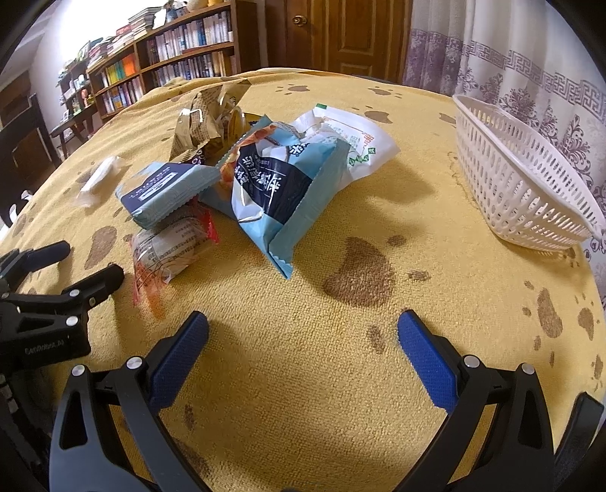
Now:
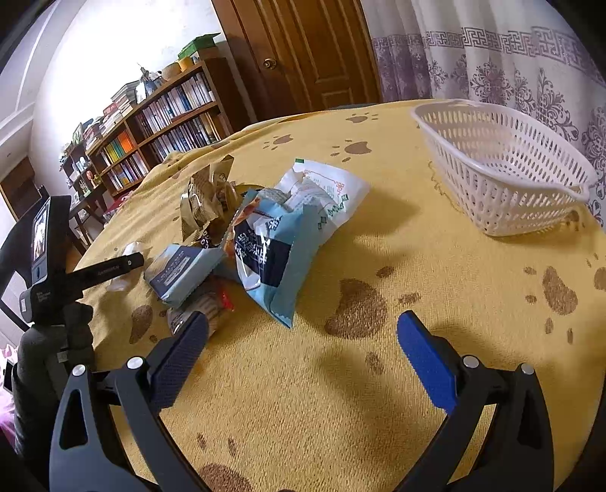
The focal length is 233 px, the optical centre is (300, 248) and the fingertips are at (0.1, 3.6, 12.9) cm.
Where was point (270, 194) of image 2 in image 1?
[285, 127]
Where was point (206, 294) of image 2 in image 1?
[187, 219]
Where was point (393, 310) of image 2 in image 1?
[402, 284]
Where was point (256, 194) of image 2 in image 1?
[271, 122]
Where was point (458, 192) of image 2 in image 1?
[482, 186]
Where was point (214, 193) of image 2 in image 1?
[220, 114]
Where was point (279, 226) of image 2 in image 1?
[303, 153]
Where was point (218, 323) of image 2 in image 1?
[194, 256]
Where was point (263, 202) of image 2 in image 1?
[279, 131]
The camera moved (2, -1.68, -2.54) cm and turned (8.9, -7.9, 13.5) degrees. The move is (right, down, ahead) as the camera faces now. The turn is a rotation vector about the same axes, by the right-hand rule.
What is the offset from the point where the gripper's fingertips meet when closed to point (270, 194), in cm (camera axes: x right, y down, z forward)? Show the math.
In image 1: (285, 127)
Lens distortion: too large to triangulate
Depth by eye ≈ 21.3 cm
Right of the camera = (x - centre x) · depth / focal length = (270 - 300) · 21.3 / 233 = -2.7 cm
Down from the camera = (y - centre y) · depth / focal length = (194 - 248) · 21.3 / 233 = -4.9 cm
Offset = (right, down, depth) - fingertips = (-2.7, -4.9, 21.3) - (0.1, 3.6, 12.9) = (-2.8, -8.5, 8.4) cm
Between the fingers? no
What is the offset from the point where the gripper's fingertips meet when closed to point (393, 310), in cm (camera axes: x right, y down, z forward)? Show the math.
In image 1: (402, 284)
Lens distortion: small
Without the rotation = (402, 284) rotated by (-8.9, 7.9, -13.5) degrees = (458, 294)
Parallax in x = 458 - 393 = 65 px
Pixels from centre = 458 - 300 = 158 px
Depth = (focal length · move right - pixels from centre · move ahead) / parallax = (233 · 2 - 158 · (-2.54)) / 65 = (466 - (-401.32)) / 65 = 867.32 / 65 = 13.3 cm
Right of the camera ≈ 5.8 cm
Down from the camera ≈ 3.9 cm
Offset = (right, down, depth) - fingertips = (5.8, 3.9, 13.3) - (0.1, 3.6, 12.9) = (5.7, 0.3, 0.4) cm
Between the fingers? no
